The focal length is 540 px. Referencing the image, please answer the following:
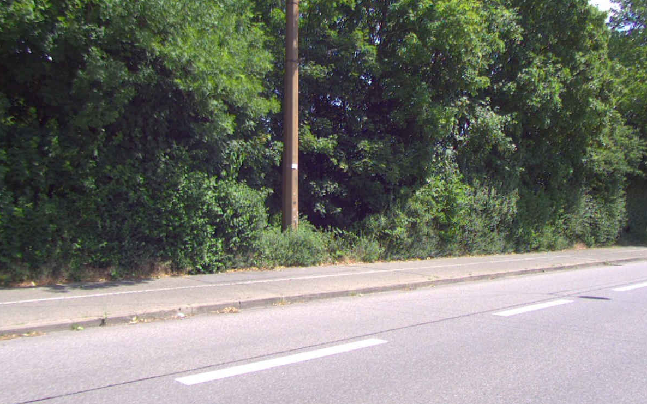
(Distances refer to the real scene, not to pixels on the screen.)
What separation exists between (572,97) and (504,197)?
543 centimetres

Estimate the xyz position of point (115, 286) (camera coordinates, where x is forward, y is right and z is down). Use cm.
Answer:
(1019, -405, 158)

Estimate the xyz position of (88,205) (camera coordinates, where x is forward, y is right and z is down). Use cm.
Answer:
(1113, -500, 6)

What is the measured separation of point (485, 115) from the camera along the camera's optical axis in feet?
72.6

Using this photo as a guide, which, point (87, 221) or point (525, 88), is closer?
point (87, 221)

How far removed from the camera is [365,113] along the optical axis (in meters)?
21.6

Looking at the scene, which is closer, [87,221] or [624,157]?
[87,221]

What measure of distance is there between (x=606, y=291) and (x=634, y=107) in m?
28.9

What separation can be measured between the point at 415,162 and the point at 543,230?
9371 millimetres

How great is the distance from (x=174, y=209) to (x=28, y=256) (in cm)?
333

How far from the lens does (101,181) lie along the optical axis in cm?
1155

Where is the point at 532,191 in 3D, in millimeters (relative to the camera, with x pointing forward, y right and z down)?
(25886, 9513, -468)

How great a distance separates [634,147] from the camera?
32.4m

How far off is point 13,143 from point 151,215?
127 inches

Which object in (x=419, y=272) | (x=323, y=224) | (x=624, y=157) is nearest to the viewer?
(x=419, y=272)

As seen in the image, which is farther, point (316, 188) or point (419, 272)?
point (316, 188)

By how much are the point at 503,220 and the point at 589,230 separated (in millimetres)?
9156

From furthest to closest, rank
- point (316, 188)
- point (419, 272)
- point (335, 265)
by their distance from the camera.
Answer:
point (316, 188)
point (335, 265)
point (419, 272)

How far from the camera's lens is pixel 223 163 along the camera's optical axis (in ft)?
49.4

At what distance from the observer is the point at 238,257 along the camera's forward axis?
45.7ft

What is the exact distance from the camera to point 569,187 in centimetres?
2896

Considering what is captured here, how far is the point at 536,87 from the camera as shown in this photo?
24134 millimetres

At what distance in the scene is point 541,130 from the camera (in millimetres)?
27358
